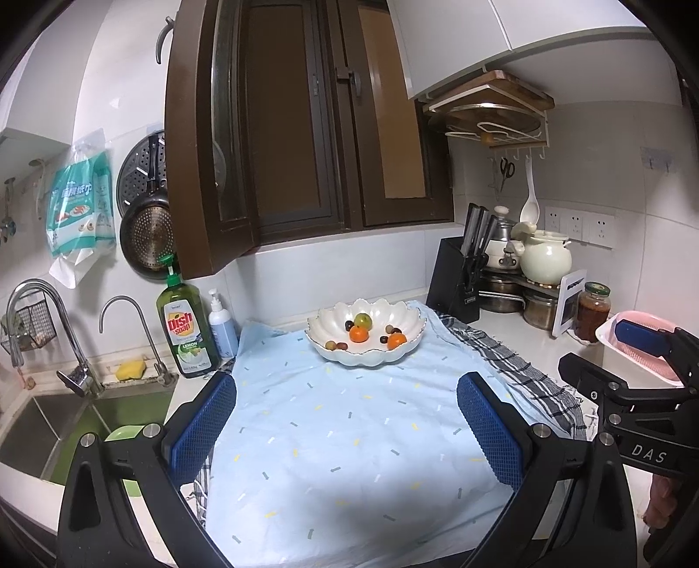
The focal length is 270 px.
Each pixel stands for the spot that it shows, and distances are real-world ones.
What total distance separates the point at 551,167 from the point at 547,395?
0.645 metres

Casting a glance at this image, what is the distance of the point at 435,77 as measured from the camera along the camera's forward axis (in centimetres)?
50.8

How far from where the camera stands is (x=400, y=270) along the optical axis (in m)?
0.806

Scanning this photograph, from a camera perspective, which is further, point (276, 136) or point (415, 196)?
point (415, 196)

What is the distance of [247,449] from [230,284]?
42.6 cm

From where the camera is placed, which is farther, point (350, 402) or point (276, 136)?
point (276, 136)

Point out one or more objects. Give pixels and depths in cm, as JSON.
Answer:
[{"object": "white scalloped bowl", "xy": [367, 354], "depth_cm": 50.7}, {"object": "checked cloth", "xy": [524, 372], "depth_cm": 45.8}, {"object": "light-blue cloth", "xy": [350, 437], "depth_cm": 38.3}, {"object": "green fruit", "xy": [363, 321], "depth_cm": 70.0}]

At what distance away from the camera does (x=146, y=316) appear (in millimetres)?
587

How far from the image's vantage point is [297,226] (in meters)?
0.807

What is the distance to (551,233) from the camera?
1.811 ft

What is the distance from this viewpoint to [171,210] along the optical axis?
0.327m

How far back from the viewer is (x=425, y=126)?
762 millimetres

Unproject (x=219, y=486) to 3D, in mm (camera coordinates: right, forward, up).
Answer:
(-182, 284, -272)

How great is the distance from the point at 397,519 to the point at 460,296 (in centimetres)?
57.6

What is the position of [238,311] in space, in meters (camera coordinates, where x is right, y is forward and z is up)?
(-0.288, 0.677, -0.038)

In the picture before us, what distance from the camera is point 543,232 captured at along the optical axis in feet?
1.869

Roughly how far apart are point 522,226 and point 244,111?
84.8cm

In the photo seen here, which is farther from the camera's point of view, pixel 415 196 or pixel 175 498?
pixel 415 196
